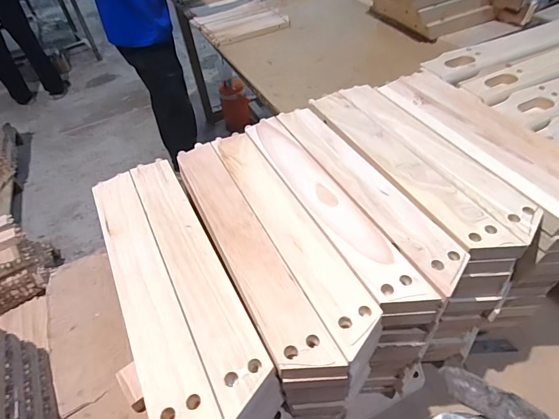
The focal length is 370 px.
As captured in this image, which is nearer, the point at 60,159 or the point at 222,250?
the point at 222,250

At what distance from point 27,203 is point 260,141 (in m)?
1.96

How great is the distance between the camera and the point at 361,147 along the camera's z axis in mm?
407

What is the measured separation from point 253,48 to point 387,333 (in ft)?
3.56

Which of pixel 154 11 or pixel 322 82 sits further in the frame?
pixel 154 11

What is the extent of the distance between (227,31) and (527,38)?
3.010 ft

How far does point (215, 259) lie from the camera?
0.32 m

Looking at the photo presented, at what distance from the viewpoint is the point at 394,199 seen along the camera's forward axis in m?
0.35

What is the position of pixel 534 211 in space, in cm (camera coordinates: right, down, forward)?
(22.8, 0.1, 32.9)

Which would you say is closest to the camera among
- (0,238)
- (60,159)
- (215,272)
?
(215,272)

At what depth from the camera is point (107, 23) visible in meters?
1.34

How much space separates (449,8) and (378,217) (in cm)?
105.4

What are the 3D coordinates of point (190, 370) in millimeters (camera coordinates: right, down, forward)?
(-62, 113, 258)

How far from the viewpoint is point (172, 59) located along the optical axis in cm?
147.1

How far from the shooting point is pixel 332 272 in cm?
30.6

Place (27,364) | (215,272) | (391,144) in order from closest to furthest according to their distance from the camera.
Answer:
(215,272)
(391,144)
(27,364)

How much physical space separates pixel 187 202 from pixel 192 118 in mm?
1311

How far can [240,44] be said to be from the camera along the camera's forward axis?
47.79 inches

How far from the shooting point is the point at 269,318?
282 mm

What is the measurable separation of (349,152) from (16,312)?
1.42 metres

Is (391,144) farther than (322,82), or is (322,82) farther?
(322,82)

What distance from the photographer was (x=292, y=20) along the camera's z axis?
1.32 metres

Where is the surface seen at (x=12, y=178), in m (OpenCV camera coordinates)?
(-1.372, -0.159, 1.892)
